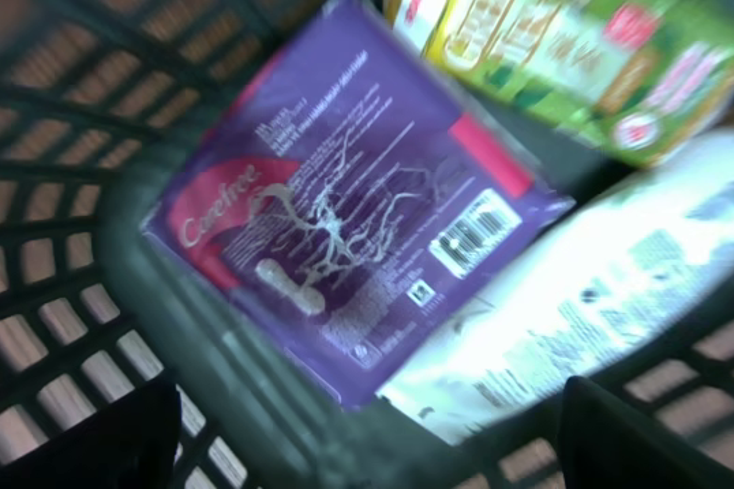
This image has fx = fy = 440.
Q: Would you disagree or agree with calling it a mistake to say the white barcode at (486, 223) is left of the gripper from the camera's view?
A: Agree.
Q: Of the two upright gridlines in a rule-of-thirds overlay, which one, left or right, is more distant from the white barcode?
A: Left.
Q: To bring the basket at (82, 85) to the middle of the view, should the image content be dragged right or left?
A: Right.
